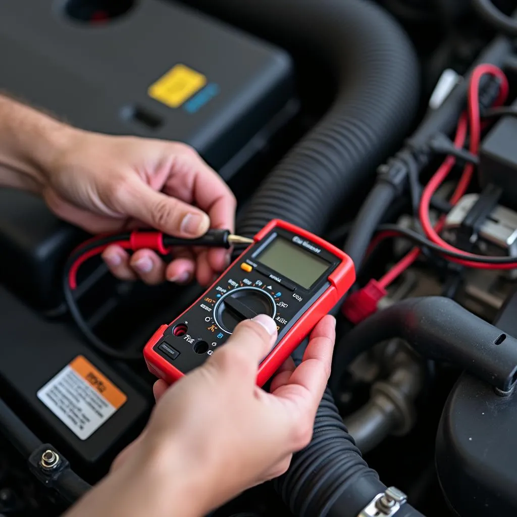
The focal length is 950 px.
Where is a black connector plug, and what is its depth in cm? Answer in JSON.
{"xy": [209, 240], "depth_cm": 63.7}
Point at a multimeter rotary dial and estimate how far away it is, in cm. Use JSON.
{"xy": [242, 306], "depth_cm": 58.5}
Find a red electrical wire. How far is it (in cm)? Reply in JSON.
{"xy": [447, 171], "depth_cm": 68.4}
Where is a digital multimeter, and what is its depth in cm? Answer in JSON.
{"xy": [252, 291], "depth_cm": 59.7}
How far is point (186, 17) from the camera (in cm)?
79.7
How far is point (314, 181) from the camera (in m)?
0.682
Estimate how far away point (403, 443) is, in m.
0.678
